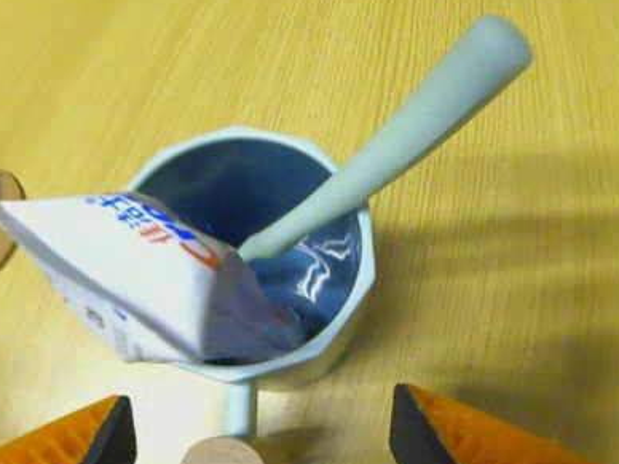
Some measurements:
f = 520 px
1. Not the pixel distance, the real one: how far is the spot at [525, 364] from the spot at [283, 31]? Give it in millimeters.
About 255mm.
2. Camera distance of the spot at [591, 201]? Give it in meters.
0.234m, roughly.
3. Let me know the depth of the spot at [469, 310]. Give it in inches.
Its depth is about 8.7in.
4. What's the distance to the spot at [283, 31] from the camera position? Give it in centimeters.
30.0cm, roughly.
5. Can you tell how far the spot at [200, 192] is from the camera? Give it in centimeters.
Roughly 16.8cm.
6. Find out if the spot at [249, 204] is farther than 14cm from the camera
yes
